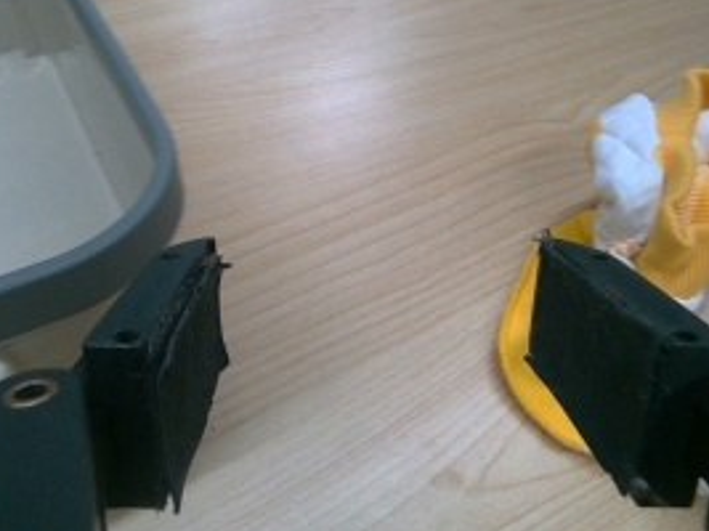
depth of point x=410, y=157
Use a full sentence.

The distance between the lens and point x=410, y=157 is 283 millimetres.

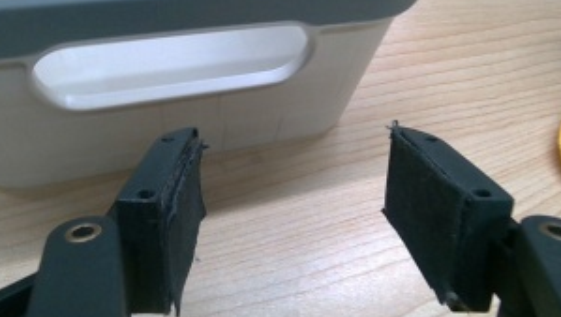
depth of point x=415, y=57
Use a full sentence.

The distance between the lens and point x=415, y=57 is 249 millimetres.

